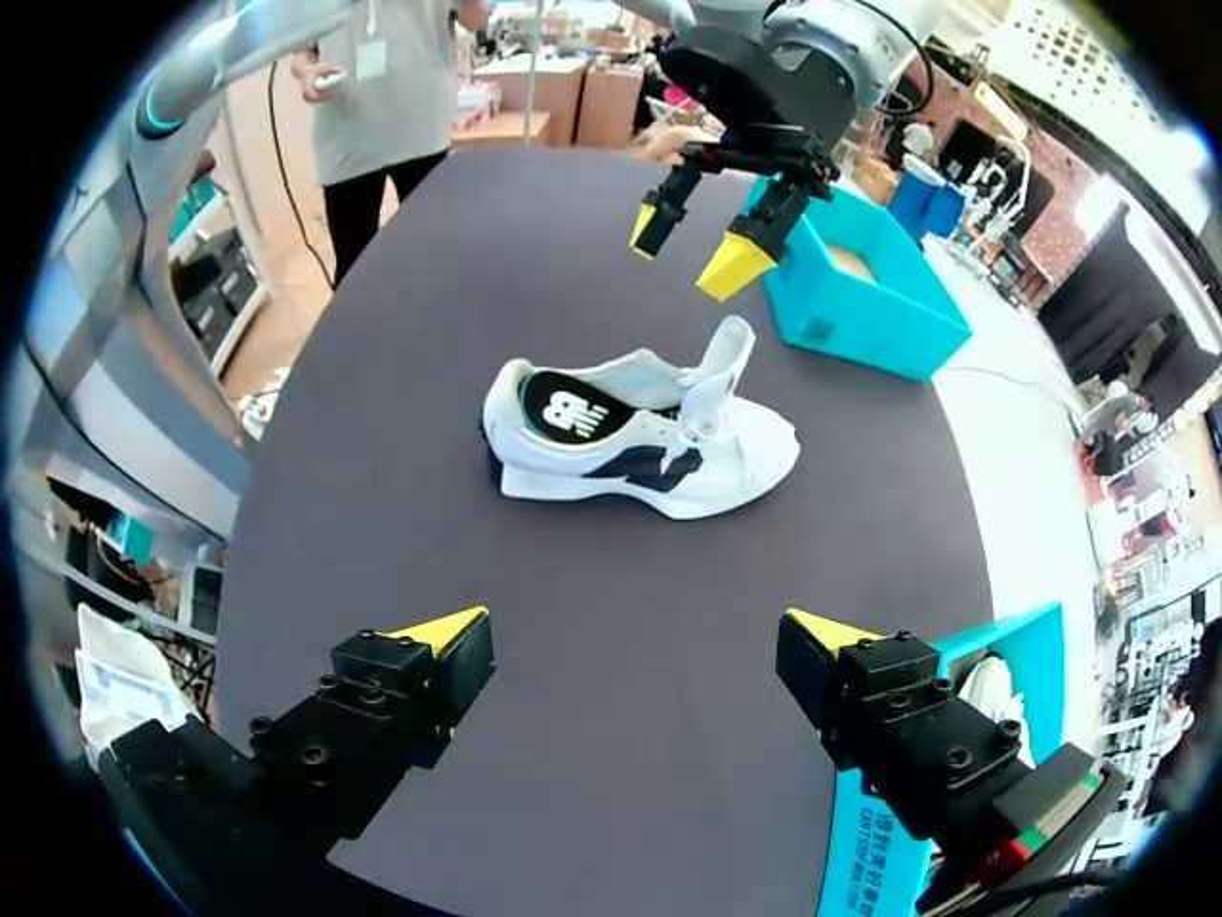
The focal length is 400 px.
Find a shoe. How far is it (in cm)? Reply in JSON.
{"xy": [631, 436], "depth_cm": 28.4}
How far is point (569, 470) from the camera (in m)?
0.306
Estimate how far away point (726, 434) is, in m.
0.322
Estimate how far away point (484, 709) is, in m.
0.267
